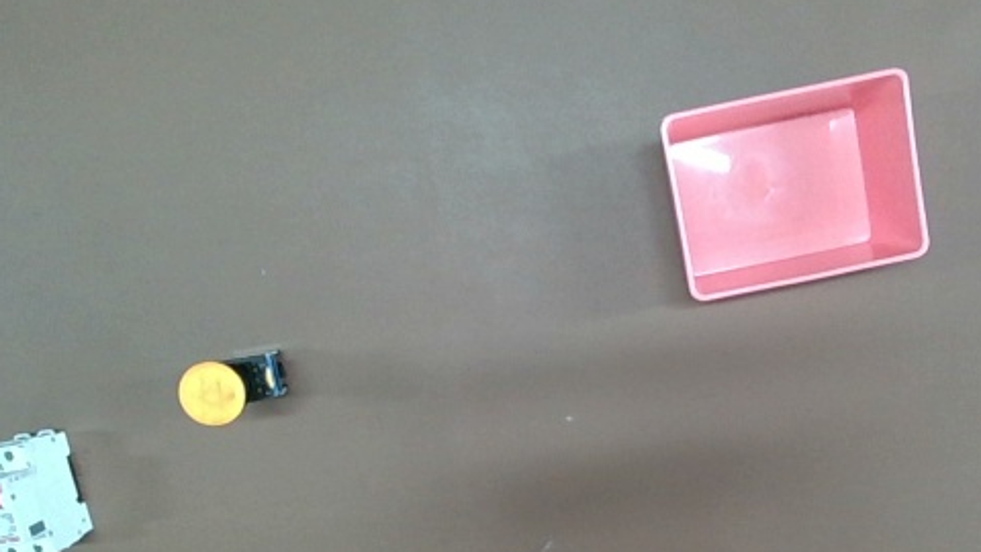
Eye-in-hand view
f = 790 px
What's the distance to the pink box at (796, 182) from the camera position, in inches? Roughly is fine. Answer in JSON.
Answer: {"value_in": 21}
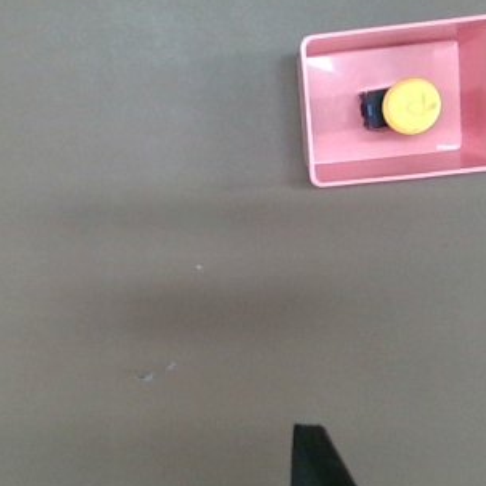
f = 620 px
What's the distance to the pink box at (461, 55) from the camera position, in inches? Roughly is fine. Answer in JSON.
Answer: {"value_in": 19}
